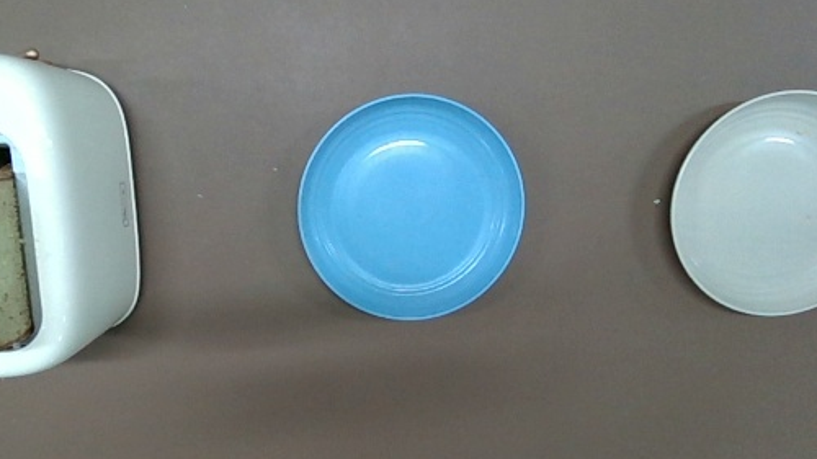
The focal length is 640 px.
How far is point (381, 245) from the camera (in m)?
0.577
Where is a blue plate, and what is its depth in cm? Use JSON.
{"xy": [409, 190], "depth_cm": 56.9}
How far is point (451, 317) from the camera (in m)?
0.594
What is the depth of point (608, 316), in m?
0.591
